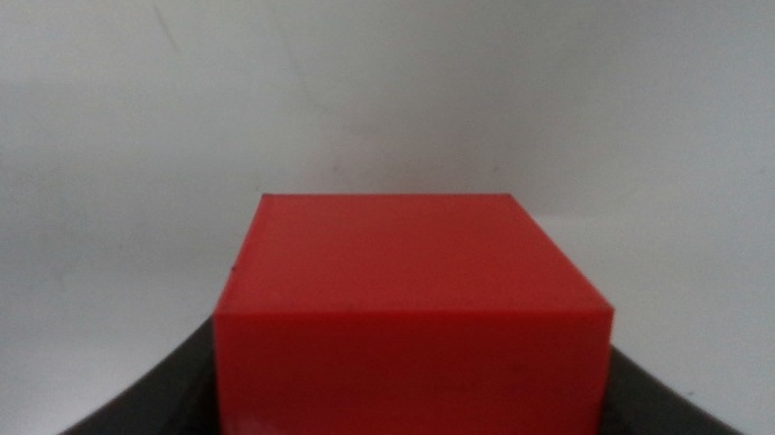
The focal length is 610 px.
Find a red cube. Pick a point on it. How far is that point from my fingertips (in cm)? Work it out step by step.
Where the fingertips would meet: pixel (390, 353), depth ≈ 11.9 cm
Red cube: pixel (414, 321), depth ≈ 8.0 cm
Forward = object depth - fingertip depth = 8.0 - 11.9 = -3.9 cm
Right of the fingertips ≈ 0.1 cm
Down from the fingertips ≈ -1.4 cm
Distance = sqrt(forward^2 + right^2 + down^2) = sqrt((-3.9)^2 + 0.1^2 + (-1.4)^2) = 4.1 cm
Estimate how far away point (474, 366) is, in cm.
8.2
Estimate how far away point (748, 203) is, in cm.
16.3
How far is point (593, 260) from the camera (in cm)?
16.8
